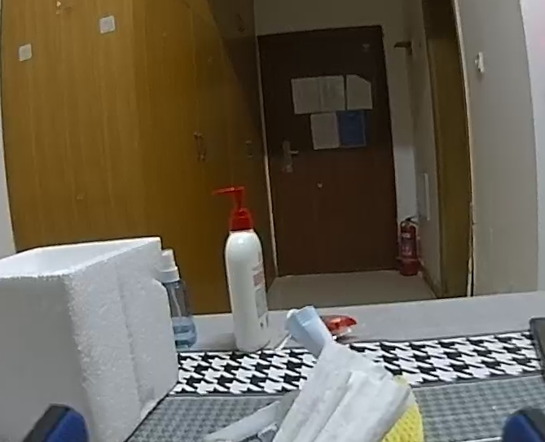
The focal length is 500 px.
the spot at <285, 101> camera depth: 407 centimetres
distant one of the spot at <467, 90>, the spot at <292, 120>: the spot at <292, 120>
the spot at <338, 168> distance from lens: 407 centimetres
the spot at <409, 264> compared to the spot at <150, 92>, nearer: the spot at <150, 92>
